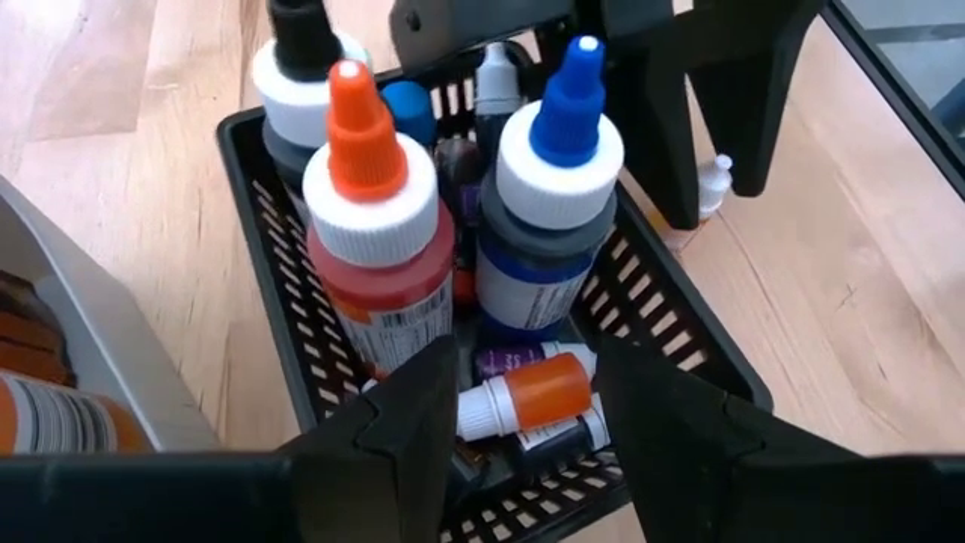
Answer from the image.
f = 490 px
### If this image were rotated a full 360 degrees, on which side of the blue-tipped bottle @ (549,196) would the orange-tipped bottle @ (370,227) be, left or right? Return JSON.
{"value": "left"}

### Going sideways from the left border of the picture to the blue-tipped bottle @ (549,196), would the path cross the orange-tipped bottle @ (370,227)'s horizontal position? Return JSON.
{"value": "yes"}

